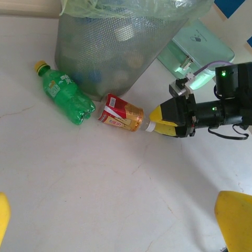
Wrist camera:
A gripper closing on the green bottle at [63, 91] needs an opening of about 57 mm.
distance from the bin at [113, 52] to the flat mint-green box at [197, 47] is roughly 388 mm
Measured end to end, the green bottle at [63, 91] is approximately 164 mm.
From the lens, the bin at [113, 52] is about 369 mm away.
